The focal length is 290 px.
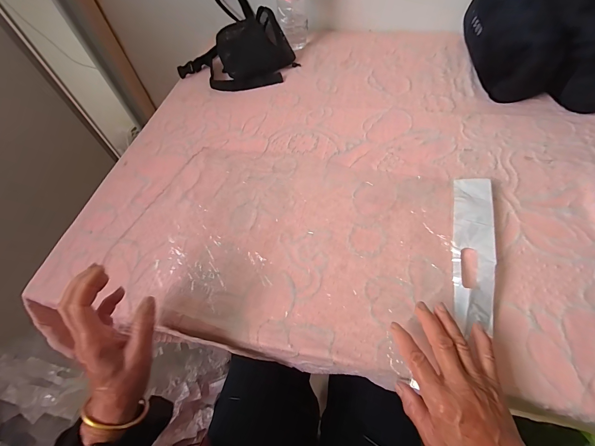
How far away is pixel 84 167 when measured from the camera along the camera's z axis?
3.474 ft

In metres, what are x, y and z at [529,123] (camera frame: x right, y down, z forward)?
(0.413, -0.177, 0.511)

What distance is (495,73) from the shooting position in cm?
51.4

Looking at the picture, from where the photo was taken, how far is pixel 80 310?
10.63 inches

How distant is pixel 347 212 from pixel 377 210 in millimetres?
46

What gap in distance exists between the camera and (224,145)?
543 millimetres

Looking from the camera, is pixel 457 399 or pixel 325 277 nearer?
pixel 457 399

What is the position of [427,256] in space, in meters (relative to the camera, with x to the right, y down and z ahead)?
(0.177, 0.045, 0.390)

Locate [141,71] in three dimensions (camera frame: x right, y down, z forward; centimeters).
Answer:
(-54.5, -53.2, 100.7)

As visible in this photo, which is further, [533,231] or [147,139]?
[147,139]

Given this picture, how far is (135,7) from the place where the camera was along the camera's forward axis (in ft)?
2.898

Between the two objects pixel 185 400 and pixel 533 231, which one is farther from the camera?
pixel 185 400

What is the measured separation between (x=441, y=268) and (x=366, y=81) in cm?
44.6

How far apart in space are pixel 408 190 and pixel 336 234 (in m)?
0.142

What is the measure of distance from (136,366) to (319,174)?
1.184ft

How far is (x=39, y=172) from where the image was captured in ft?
3.023

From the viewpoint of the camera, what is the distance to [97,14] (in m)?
0.841

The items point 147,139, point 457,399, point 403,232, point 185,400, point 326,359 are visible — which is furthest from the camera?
point 185,400

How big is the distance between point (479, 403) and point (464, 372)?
2.6cm

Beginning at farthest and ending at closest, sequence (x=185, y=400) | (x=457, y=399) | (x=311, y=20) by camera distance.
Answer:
(x=185, y=400) > (x=311, y=20) > (x=457, y=399)

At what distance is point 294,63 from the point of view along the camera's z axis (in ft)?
2.222

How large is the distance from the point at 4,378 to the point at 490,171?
1322 millimetres

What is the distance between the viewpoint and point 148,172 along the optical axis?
1.691ft
